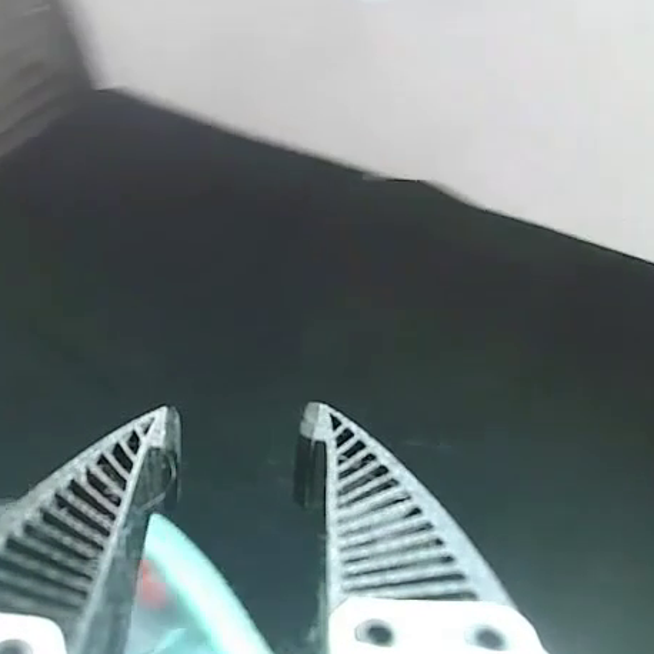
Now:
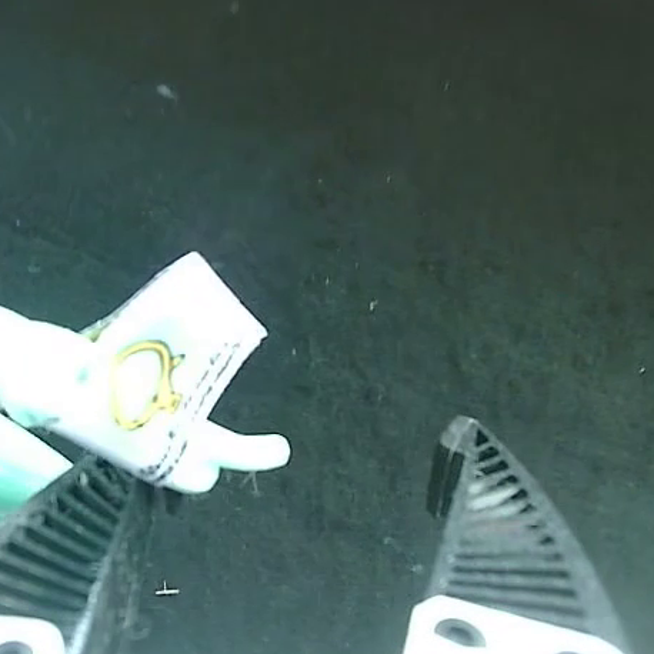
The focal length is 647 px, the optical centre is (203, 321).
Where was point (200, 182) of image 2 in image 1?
hidden
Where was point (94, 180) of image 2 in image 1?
hidden
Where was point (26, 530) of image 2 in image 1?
on the gripper
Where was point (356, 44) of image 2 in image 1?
[552, 417]
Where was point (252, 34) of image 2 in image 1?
[464, 392]
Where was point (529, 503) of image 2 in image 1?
on the gripper
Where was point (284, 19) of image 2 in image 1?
[492, 383]
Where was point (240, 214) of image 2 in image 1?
hidden
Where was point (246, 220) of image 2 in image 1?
hidden
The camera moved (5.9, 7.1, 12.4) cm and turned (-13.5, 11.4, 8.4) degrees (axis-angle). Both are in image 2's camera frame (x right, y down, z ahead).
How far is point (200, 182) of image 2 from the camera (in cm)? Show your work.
Match in image 1: hidden, so can't triangulate
Estimated depth ~ 30.3 cm
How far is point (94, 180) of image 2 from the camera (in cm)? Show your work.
Match in image 1: hidden, so can't triangulate
Estimated depth ~ 31.2 cm
